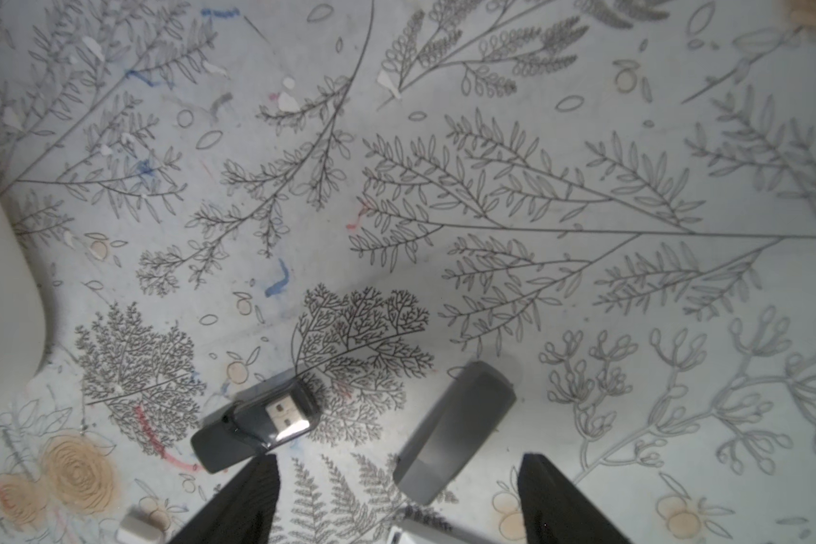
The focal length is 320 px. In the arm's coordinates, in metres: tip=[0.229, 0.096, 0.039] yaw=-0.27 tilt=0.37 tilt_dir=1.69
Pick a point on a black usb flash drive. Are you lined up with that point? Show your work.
Black usb flash drive: at (254, 426)
Where the gripper would land: (411, 420)
Offset right in the picture ≈ -0.059 m
Offset up in the picture ≈ -0.002 m
Picture right, in the arm's axes = (cos(yaw), sin(yaw)) = (cos(-0.27), sin(-0.27)) = (0.964, -0.267)
Picture up, in the arm's axes = (-sin(yaw), cos(yaw)) = (0.267, 0.964)
Move = offset right × picture right + offset up × picture up = -0.059 × (0.964, -0.267) + (-0.002) × (0.267, 0.964) = (-0.057, 0.014) m
Target = tip + move = (0.229, 0.096) + (-0.057, 0.014) = (0.172, 0.110) m
Distance to move = √((-0.057)² + 0.014²) = 0.059 m
Lined up (within 0.02 m)? 0.059 ≥ 0.02, so no
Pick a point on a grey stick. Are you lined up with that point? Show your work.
Grey stick: at (455, 431)
Where the gripper would land: (411, 420)
Offset right in the picture ≈ 0.016 m
Offset up in the picture ≈ 0.001 m
Picture right, in the arm's axes = (cos(yaw), sin(yaw)) = (cos(-0.27), sin(-0.27)) = (0.964, -0.267)
Picture up, in the arm's axes = (-sin(yaw), cos(yaw)) = (0.267, 0.964)
Move = offset right × picture right + offset up × picture up = 0.016 × (0.964, -0.267) + 0.001 × (0.267, 0.964) = (0.016, -0.003) m
Target = tip + move = (0.229, 0.096) + (0.016, -0.003) = (0.245, 0.093) m
Distance to move = √(0.016² + (-0.003)²) = 0.016 m
Lined up (within 0.02 m)? 0.016 < 0.02, so yes
